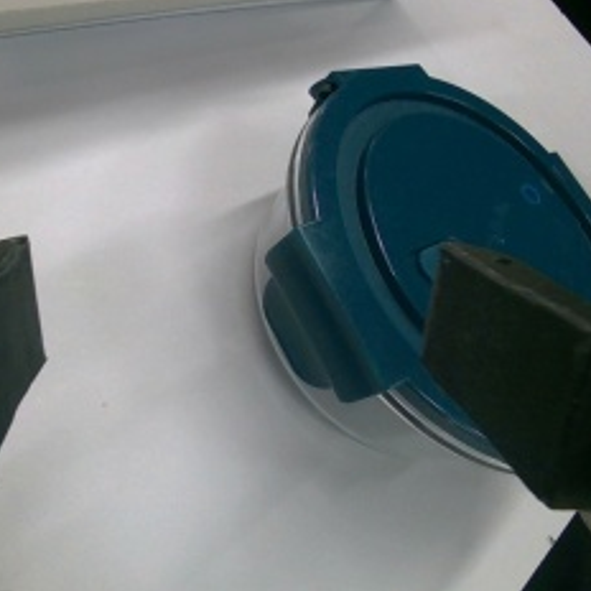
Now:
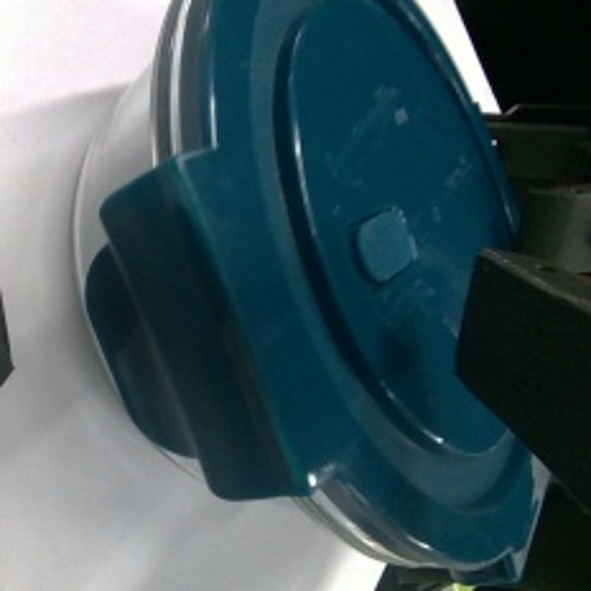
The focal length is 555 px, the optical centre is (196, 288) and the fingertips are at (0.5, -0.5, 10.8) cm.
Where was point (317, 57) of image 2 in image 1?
[385, 160]
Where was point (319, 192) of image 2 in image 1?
[389, 237]
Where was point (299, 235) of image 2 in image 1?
[377, 260]
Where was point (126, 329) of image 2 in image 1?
[285, 319]
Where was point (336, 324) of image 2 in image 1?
[407, 307]
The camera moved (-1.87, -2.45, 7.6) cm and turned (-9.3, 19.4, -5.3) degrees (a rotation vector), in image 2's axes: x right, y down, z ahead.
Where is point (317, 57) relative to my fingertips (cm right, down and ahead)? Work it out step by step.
Match in image 1: (385, 160)
Lens distortion: small
Without the rotation = (385, 160) rotated by (9.3, -19.4, 5.3) degrees = (209, 80)
Parallax in x = 209 - 317 = -108 px
Pixels from centre = 209 - 196 = 13 px
Depth = (focal length · move right - pixels from centre · move ahead) / parallax = (555 · (-1.87) - 13 · 7.6) / (-108) = (-1037.85 - 98.8) / (-108) = -1136.65 / (-108) = 10.5 cm
Right of the camera = (x - centre x) · depth / focal length = (317 - 196) · 10.5 / 555 = 2.3 cm
Down from the camera = (y - centre y) · depth / focal length = (57 - 288) · 10.5 / 555 = -4.4 cm
Offset = (right, down, depth) - fingertips = (2.3, -4.4, 10.5) - (0.5, -0.5, 10.8) = (1.8, -3.9, -0.3) cm
If I closed now, would that point be between the fingertips? no
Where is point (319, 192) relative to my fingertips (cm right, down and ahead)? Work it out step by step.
Match in image 1: (389, 237)
Lens distortion: small
Without the rotation = (389, 237) rotated by (9.3, -19.4, 5.3) degrees = (204, 158)
Parallax in x = 204 - 319 = -115 px
Pixels from centre = 204 - 196 = 8 px
Depth = (focal length · move right - pixels from centre · move ahead) / parallax = (555 · (-1.87) - 8 · 7.6) / (-115) = (-1037.85 - 60.8) / (-115) = -1098.65 / (-115) = 9.6 cm
Right of the camera = (x - centre x) · depth / focal length = (319 - 196) · 9.6 / 555 = 2.1 cm
Down from the camera = (y - centre y) · depth / focal length = (192 - 288) · 9.6 / 555 = -1.7 cm
Offset = (right, down, depth) - fingertips = (2.1, -1.7, 9.6) - (0.5, -0.5, 10.8) = (1.6, -1.2, -1.2) cm
If I closed now, would that point be between the fingertips? maybe
